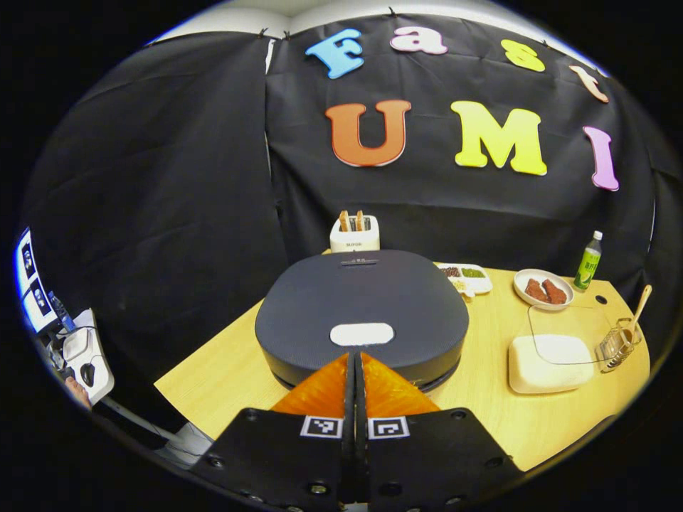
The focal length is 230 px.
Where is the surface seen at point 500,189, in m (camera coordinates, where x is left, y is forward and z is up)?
(-0.515, 0.581, 0.255)

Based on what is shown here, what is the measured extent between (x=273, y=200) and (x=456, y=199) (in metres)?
0.709

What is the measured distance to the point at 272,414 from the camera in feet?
0.208

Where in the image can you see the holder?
(616, 344)

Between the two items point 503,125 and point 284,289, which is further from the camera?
point 503,125

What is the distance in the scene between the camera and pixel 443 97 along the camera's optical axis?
1.702 ft

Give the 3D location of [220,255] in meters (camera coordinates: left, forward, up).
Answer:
(0.481, 0.806, 0.004)

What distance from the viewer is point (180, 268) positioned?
69.6 cm

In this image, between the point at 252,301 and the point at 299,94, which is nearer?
the point at 299,94

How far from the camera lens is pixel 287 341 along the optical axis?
16.9 cm

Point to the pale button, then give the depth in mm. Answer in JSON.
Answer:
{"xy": [361, 334], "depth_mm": 171}

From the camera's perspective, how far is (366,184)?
0.751 meters

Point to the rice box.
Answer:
(549, 363)

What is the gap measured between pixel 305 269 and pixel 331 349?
0.139 metres

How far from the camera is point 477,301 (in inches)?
17.71

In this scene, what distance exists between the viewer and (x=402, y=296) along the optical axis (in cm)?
21.2

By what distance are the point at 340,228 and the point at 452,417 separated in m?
0.562

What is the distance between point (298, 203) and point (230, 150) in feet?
1.257

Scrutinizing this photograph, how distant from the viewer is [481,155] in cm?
56.3
